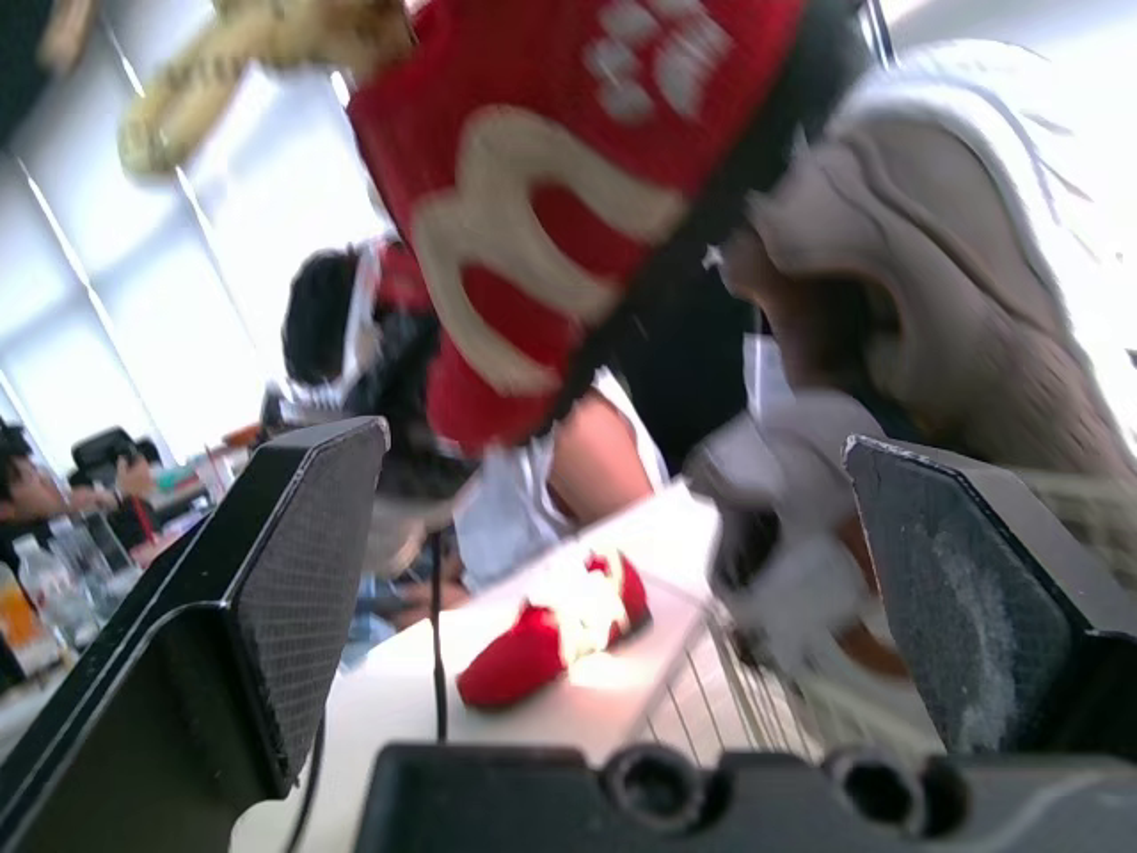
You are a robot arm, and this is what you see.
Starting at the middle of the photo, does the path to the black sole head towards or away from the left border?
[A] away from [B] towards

A

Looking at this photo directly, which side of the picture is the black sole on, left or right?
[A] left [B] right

B

